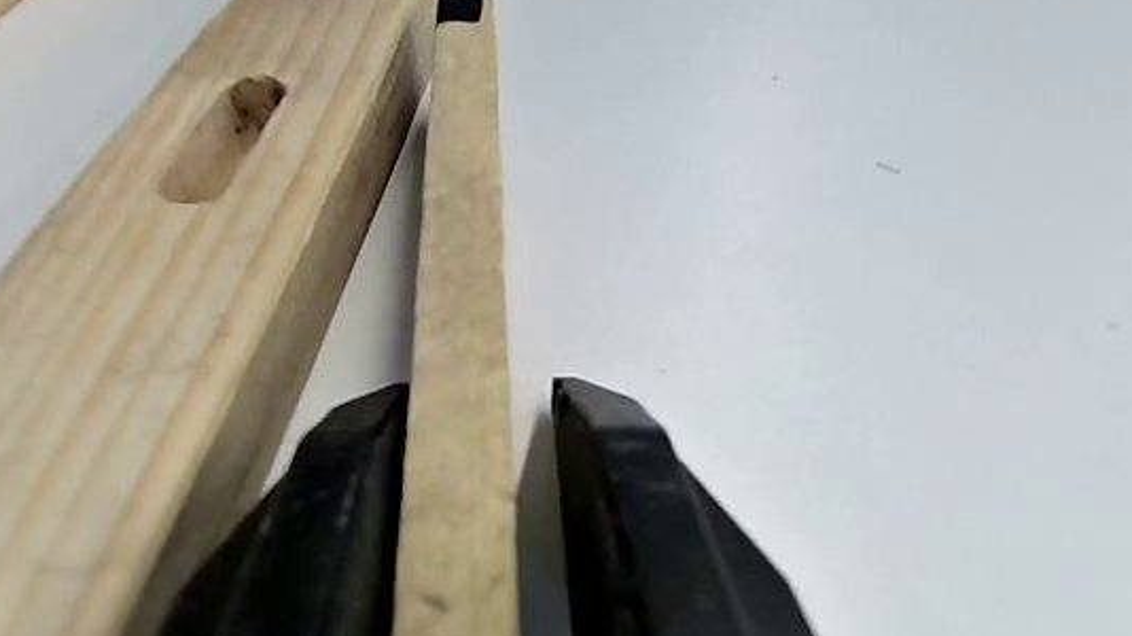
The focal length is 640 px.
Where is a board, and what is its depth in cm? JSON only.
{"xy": [85, 435], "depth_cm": 7.6}
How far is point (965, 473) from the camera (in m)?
0.099
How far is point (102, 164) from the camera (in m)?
0.106
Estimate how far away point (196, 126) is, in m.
0.109
